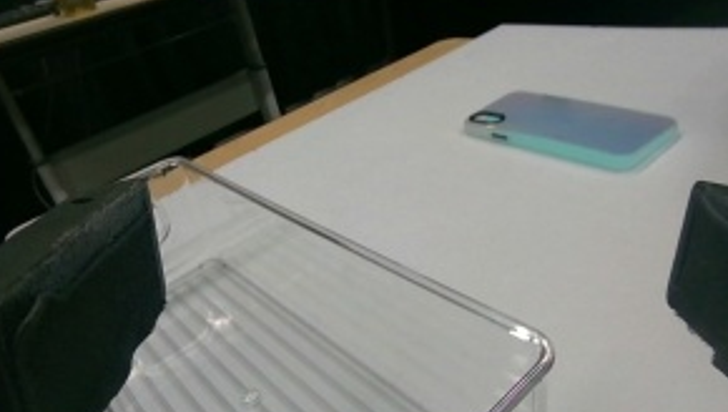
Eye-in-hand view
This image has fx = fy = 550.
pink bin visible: No.
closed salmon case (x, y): Not in view.
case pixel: x=571, y=131
